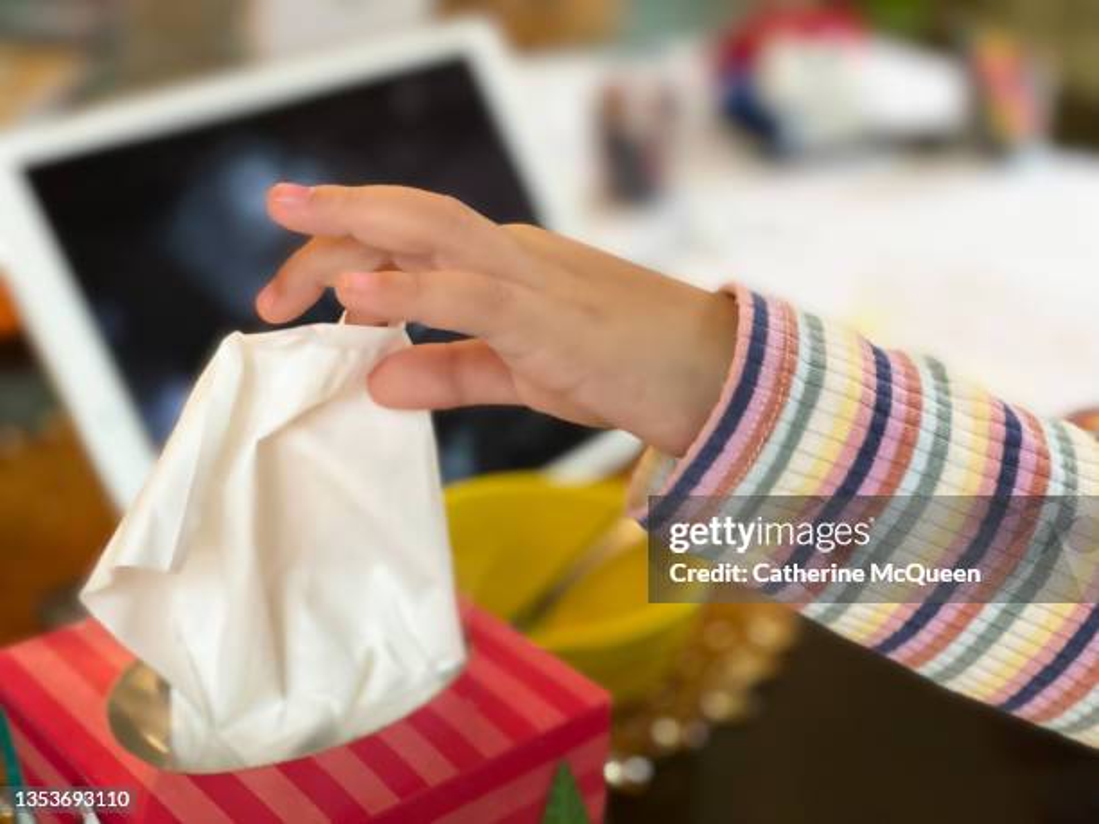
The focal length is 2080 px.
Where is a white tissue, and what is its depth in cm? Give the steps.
Location: (288, 555)
Endpoints: (259, 763), (316, 325)
Size in pixels = √((316 - 259)² + (763 - 325)²) = 442 px
True size ≈ 12.2 cm
Distance = focal length × true size / size in pixels = 2080 × 12.2 / 442 = 57.4 cm
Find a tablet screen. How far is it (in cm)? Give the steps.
Location: (223, 243)
Endpoints: (61, 243), (536, 216)
Size in pixels = √((536 - 61)² + (243 - 216)²) = 476 px
True size ≈ 19.9 cm
Distance = focal length × true size / size in pixels = 2080 × 19.9 / 476 = 87.0 cm
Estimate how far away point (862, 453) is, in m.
0.56
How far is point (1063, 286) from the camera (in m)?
1.19
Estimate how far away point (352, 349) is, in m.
0.56
